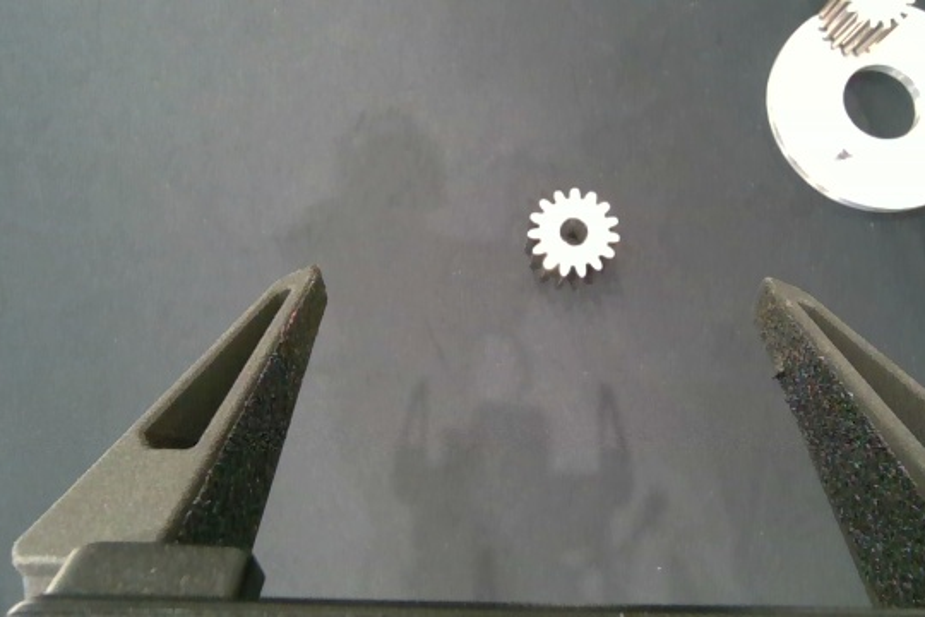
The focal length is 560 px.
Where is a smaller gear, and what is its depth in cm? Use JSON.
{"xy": [571, 237], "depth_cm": 32.8}
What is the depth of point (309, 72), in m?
0.352
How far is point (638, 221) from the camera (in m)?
0.340
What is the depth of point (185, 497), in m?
0.070
